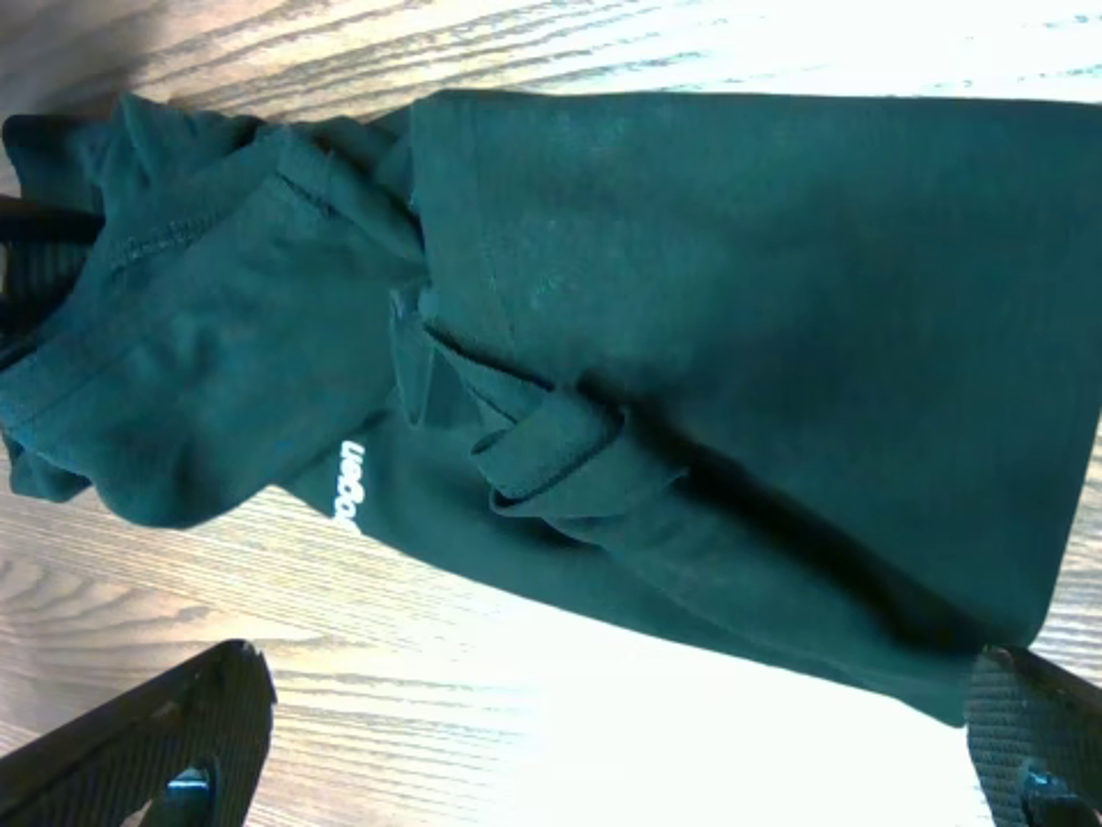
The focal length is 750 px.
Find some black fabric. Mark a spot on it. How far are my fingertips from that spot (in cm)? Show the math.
Where the fingertips would meet: pixel (616, 684), depth ≈ 9.5 cm
Black fabric: pixel (657, 348), depth ≈ 22.8 cm
Forward = object depth - fingertip depth = 22.8 - 9.5 = 13.3 cm
Right of the fingertips ≈ 1.2 cm
Down from the fingertips ≈ -5.4 cm
Total distance = sqrt(forward^2 + right^2 + down^2) = sqrt(13.3^2 + 1.2^2 + (-5.4)^2) = 14.4 cm
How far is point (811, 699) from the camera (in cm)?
27.5
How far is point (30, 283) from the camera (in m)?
0.249
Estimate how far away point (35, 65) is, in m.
0.308
